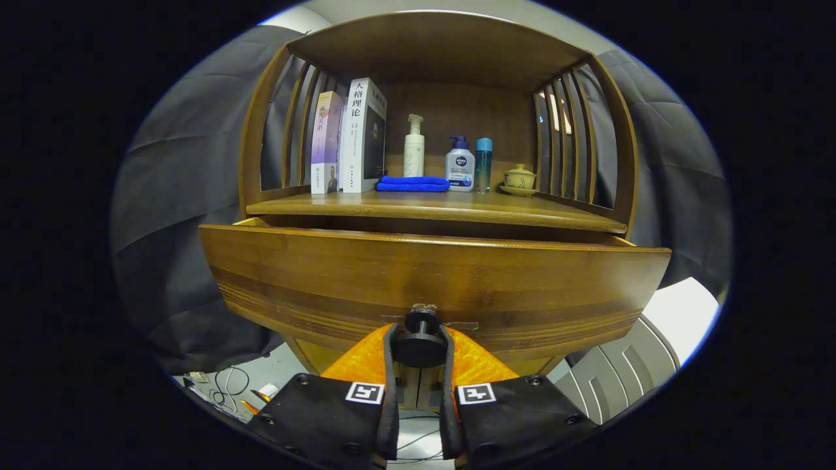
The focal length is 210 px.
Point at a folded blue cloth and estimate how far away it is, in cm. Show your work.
Location: (413, 183)
Endpoints: (377, 183), (449, 184)
Span in the image = sqrt((449 - 377)**2 + (184 - 183)**2) = 72 px
True span ~ 13.2 cm
Distance from the camera = focal length * true span / span in the image = 210 * 13.2 / 72 = 38.5 cm
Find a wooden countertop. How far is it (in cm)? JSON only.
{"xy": [444, 205], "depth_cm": 22.3}
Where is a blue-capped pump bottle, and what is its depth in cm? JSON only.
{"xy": [460, 164], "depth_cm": 39.6}
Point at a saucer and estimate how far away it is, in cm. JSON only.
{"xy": [520, 190], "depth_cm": 41.6}
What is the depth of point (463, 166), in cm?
39.9
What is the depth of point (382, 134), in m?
0.427
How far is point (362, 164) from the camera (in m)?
0.336
